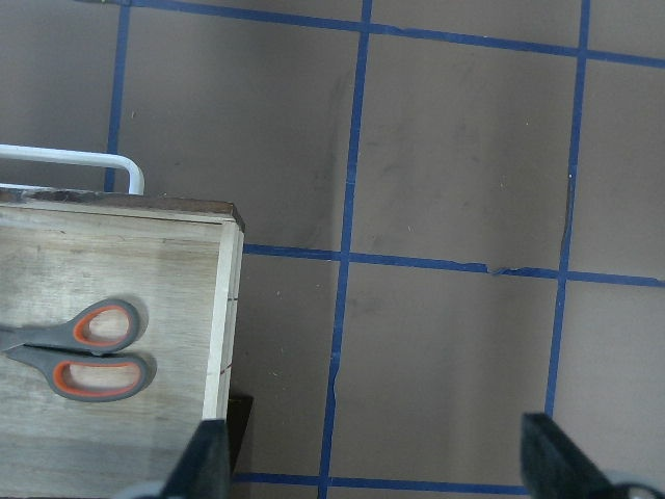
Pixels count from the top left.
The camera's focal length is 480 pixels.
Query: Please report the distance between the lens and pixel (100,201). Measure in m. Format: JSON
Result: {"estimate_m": 0.324}
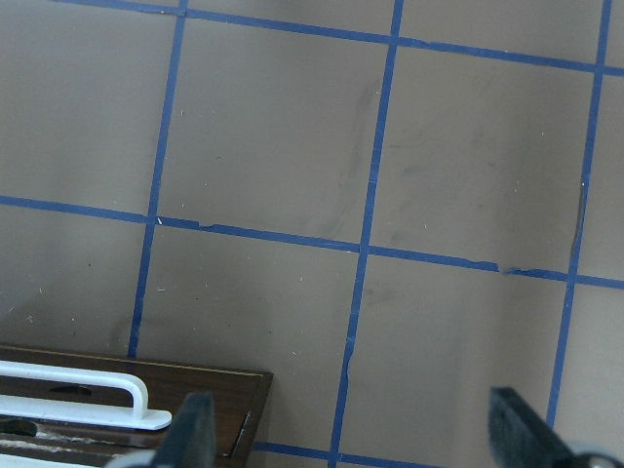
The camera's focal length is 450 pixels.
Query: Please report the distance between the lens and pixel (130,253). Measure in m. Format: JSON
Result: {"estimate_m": 0.515}
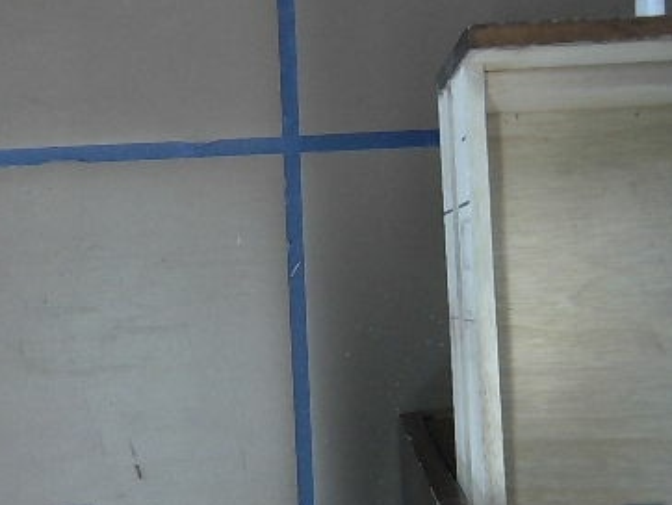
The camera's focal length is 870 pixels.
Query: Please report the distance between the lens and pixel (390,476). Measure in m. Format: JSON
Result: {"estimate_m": 0.527}
